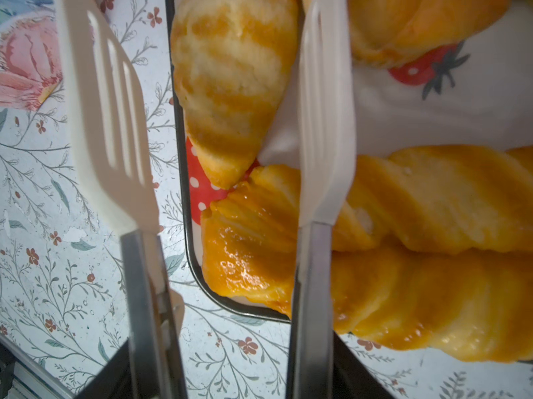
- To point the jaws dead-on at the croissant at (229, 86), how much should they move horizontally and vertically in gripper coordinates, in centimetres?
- Left: 0.1cm and up: 8.3cm.
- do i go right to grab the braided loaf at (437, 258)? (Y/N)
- Y.
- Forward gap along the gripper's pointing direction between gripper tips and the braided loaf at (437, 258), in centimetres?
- Roughly 2.0cm.
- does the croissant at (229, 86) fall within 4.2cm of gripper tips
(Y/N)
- N.
